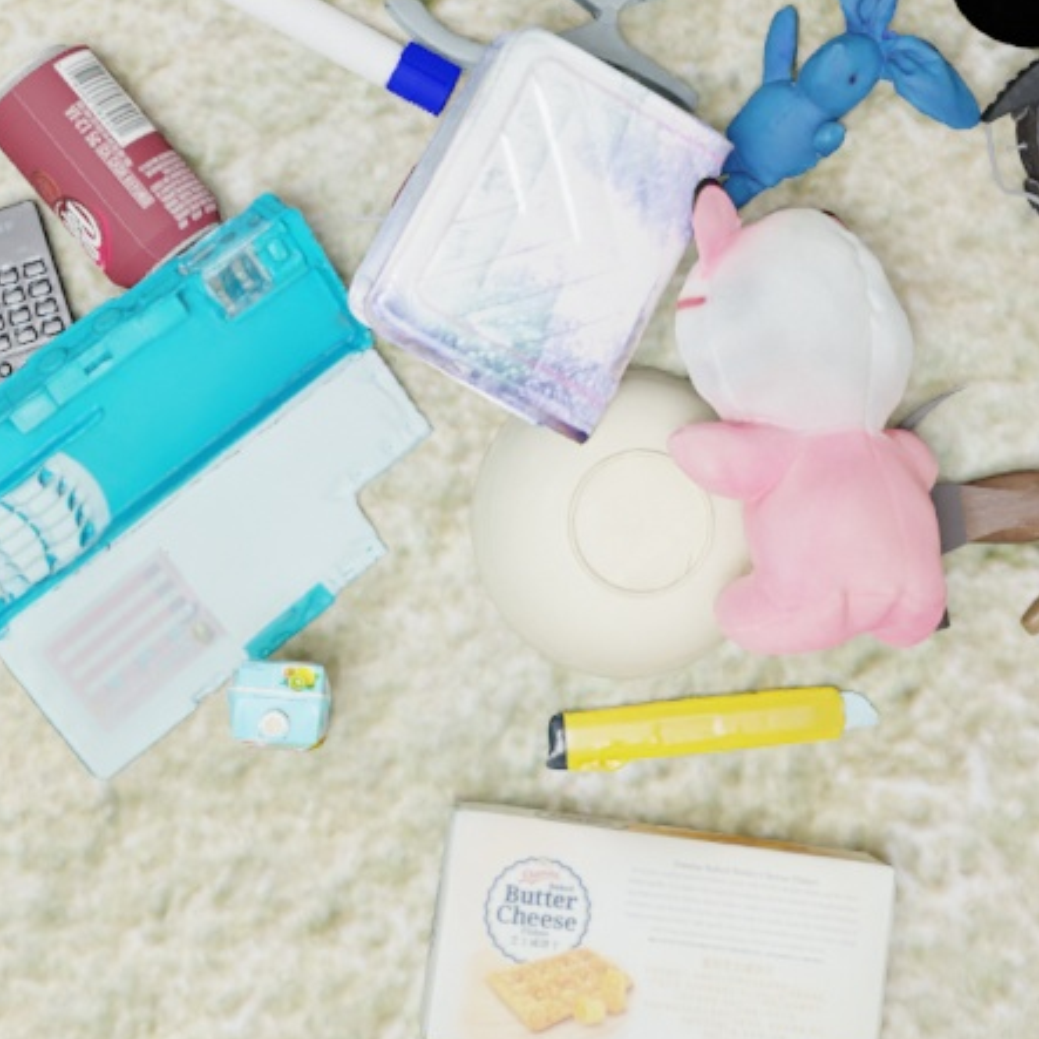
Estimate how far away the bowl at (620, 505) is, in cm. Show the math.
Edges: (634, 367), (634, 681)
Real size ≈ 14.7 cm
Size in the image = 681 - 367 = 314 px
Focal length ≈ 2150 px
Depth = focal length × real size / size in the image = 2150 × 14.7 / 314 = 100.7 cm
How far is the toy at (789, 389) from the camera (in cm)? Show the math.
Edges: (786, 208), (819, 650)
Real size ≈ 20.1 cm
Size in the image = √((819 - 786)² + (650 - 208)²) = 443 px
Depth = focal length × real size / size in the image = 2150 × 20.1 / 443 = 97.6 cm
